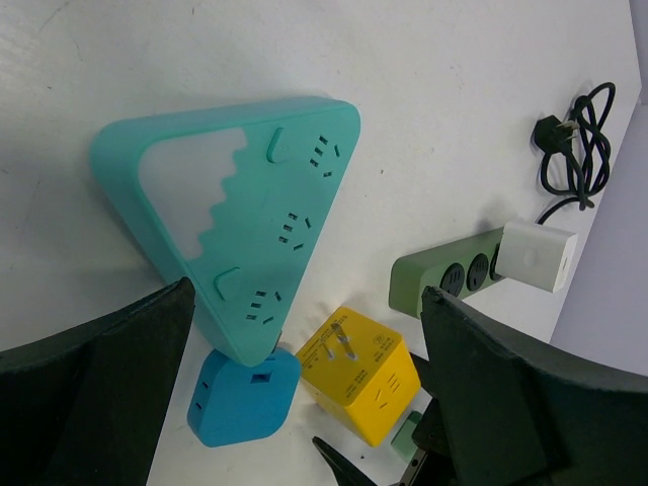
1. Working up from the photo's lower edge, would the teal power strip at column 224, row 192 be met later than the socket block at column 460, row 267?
yes
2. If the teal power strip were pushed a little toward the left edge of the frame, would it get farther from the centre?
yes
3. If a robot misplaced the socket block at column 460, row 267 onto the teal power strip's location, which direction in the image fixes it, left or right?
right
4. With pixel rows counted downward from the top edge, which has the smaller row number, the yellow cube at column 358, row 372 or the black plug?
the black plug
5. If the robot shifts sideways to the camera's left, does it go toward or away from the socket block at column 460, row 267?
away from
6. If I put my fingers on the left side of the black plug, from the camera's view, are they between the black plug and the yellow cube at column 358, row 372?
yes
